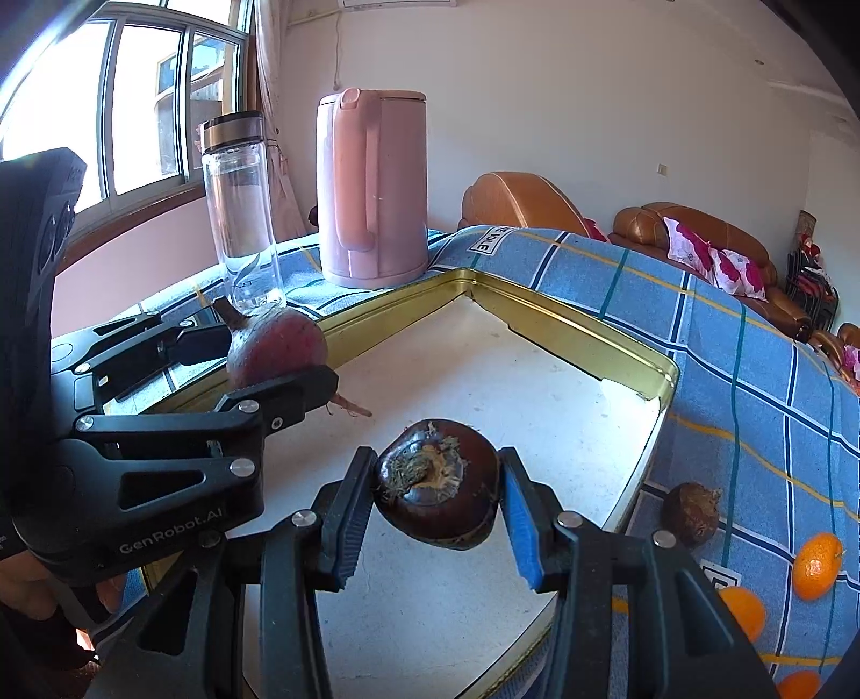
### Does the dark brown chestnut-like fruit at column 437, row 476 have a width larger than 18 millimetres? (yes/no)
Yes.

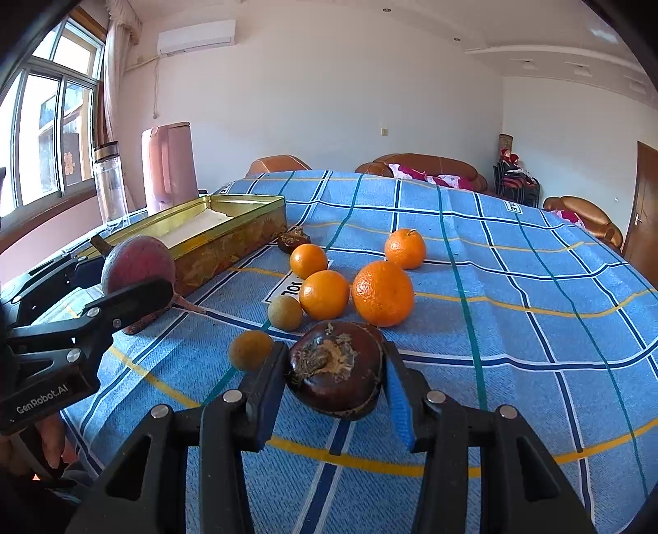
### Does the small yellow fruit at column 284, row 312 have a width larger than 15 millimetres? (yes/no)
Yes.

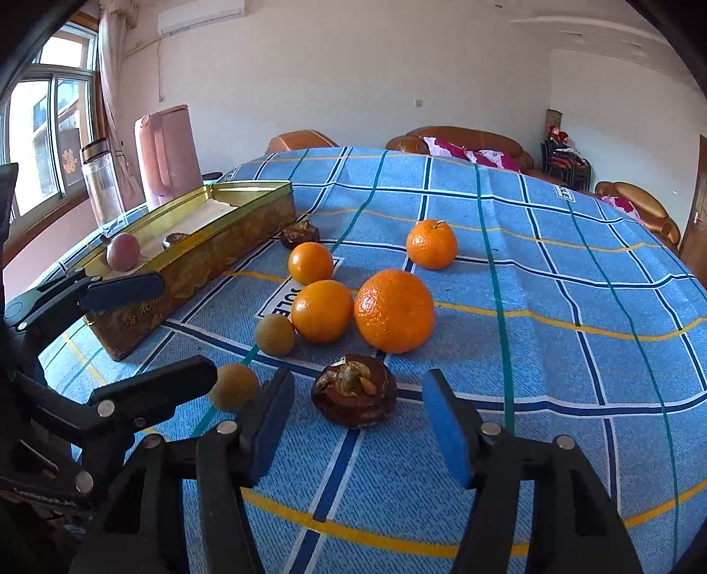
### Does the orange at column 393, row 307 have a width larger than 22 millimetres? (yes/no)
Yes.

